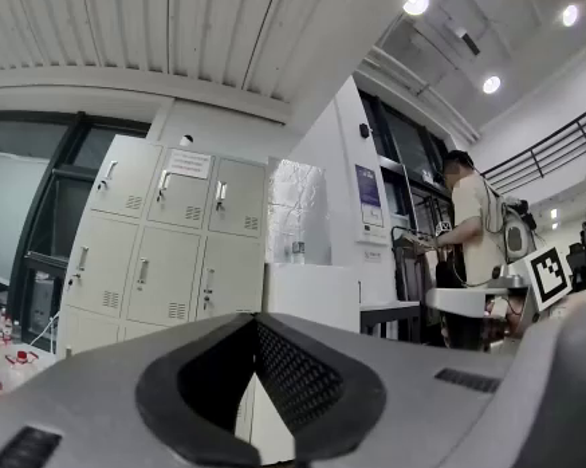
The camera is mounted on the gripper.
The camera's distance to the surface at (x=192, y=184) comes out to 0.91 meters.
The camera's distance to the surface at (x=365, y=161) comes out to 2.22 meters.
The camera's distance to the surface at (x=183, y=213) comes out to 0.86 meters.
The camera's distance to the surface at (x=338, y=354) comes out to 0.08 meters.
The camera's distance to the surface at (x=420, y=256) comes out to 2.07 meters.
